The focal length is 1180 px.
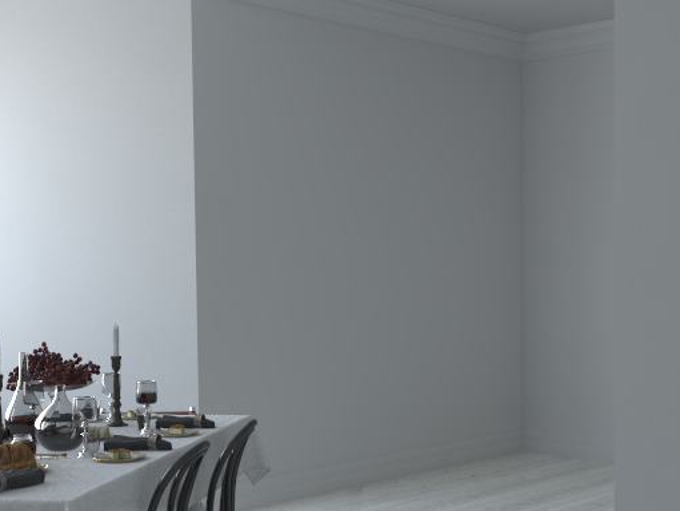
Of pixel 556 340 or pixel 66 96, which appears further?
pixel 556 340

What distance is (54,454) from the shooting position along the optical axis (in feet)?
13.8

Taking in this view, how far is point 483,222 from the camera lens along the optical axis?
9.23m

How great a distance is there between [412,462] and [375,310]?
118cm

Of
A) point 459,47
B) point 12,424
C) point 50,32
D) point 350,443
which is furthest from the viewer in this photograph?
point 459,47

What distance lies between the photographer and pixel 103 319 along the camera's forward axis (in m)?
7.06

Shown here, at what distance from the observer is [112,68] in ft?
23.3

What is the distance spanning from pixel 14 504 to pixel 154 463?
71 cm

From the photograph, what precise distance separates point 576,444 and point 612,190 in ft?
6.61

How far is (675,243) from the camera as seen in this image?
1.52m

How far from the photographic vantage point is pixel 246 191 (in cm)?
745

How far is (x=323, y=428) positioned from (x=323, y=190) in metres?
1.60

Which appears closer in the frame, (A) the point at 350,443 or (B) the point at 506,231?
(A) the point at 350,443

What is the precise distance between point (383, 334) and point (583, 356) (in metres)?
1.82

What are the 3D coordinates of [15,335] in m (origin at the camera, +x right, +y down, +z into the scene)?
(-1.90, 0.47, 6.99)

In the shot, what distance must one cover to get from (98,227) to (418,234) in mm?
2549

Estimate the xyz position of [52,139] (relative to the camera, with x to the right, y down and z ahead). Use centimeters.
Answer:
(-167, -67, 704)

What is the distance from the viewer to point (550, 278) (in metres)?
9.41

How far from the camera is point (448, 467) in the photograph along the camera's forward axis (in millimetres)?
8819

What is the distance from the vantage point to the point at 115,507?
146 inches

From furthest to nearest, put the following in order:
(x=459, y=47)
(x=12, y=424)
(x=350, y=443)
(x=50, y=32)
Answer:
(x=459, y=47) → (x=350, y=443) → (x=50, y=32) → (x=12, y=424)

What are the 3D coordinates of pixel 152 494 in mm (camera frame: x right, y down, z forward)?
(-644, 822, 4056)

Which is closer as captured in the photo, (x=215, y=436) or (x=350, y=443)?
(x=215, y=436)
